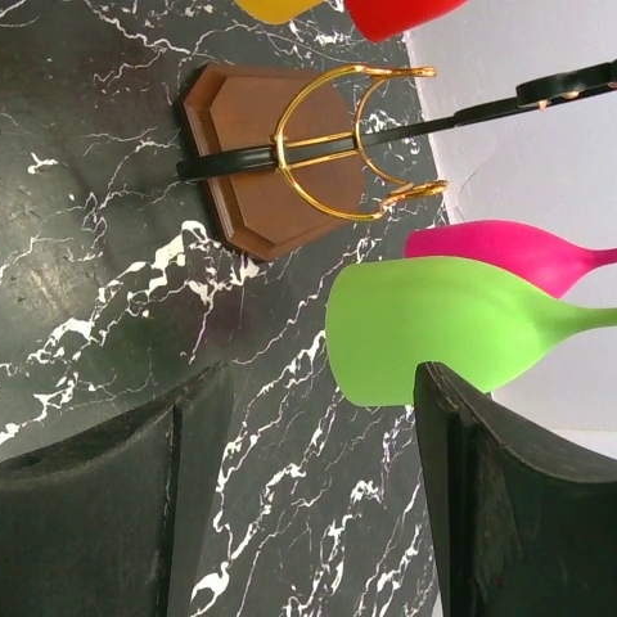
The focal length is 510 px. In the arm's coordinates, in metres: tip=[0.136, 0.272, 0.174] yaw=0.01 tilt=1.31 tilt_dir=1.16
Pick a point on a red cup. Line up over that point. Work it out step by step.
Red cup: at (381, 19)
Spot straight below the gripper: (38, 386)
Gap right in the image ≈ 0.109 m
Gap up in the image ≈ 0.222 m
Image right, in the arm's axes = (cos(yaw), sin(yaw)) = (cos(0.01), sin(0.01)) = (1.000, 0.010)
Image up, in the arm's axes = (-sin(yaw), cos(yaw)) = (-0.010, 1.000)
Move = gap right × image right + gap up × image up = 0.109 × (1.000, 0.010) + 0.222 × (-0.010, 1.000) = (0.107, 0.223) m
New position = tip + move = (0.136, 0.272) + (0.107, 0.223) = (0.243, 0.495) m
Distance to move = √(0.107² + 0.223²) = 0.247 m
Lined up before moving (within 0.02 m)? 0.247 ≥ 0.02, so no
